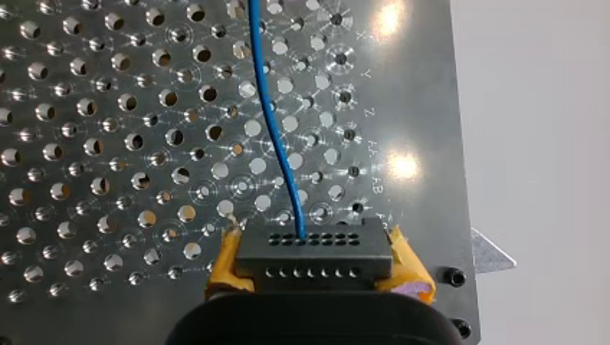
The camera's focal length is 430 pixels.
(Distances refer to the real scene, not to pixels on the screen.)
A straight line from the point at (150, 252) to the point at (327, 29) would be 14.8 centimeters long.
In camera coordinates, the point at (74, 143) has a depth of 21.8 centimeters.
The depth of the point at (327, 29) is 22.5 centimeters.
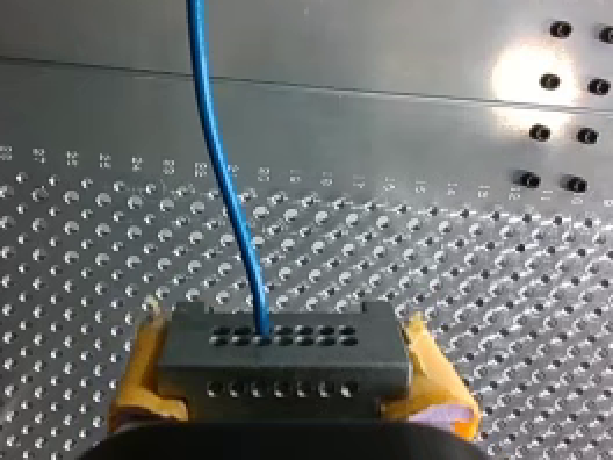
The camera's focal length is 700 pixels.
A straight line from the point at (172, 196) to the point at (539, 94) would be 23.4 centimeters long.
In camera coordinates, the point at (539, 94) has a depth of 43.5 centimeters.
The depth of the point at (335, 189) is 44.4 centimeters.
